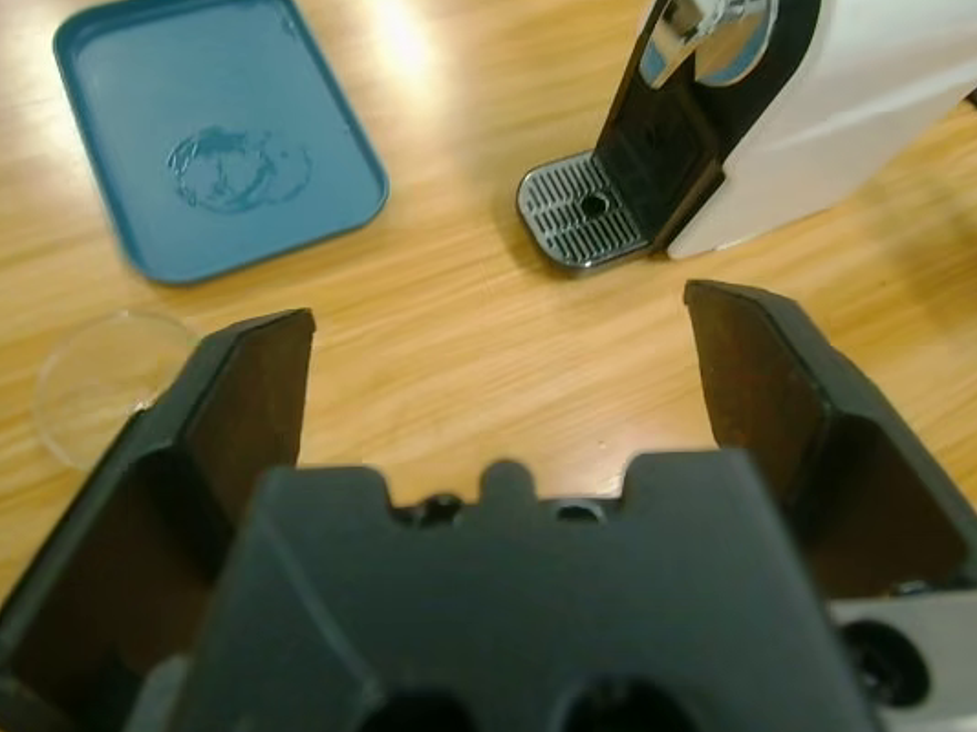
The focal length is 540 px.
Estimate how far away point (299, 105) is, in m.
0.395
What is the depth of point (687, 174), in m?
0.315
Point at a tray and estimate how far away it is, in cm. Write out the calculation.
Position in the image: (214, 125)
Edge pixels: (92, 164), (333, 79)
Size in the image = sqrt((333 - 92)**2 + (164 - 79)**2) = 256 px
Real size ~ 17.2 cm
Distance = focal length * real size / size in the image = 540 * 17.2 / 256 = 36.3 cm
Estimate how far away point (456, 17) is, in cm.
45.2
